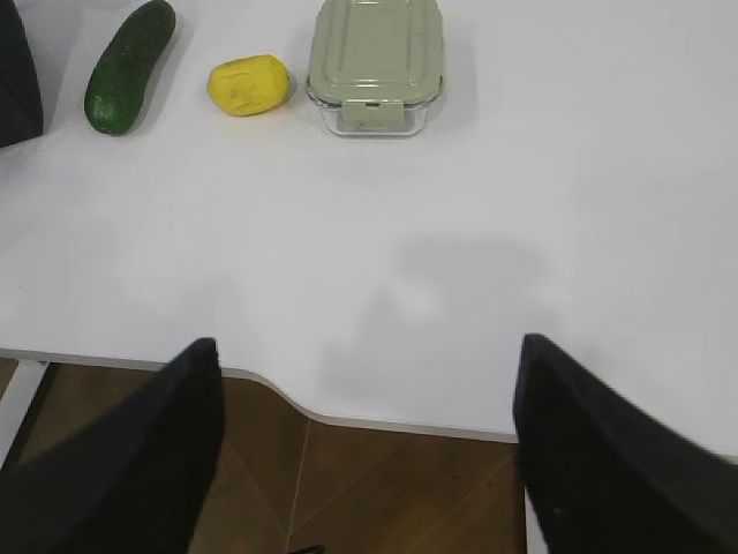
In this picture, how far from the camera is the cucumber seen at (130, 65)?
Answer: I'd estimate 19.4 inches.
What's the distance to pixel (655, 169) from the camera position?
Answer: Estimated at 17.5 inches.
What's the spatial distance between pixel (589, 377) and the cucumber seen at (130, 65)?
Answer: approx 19.7 inches
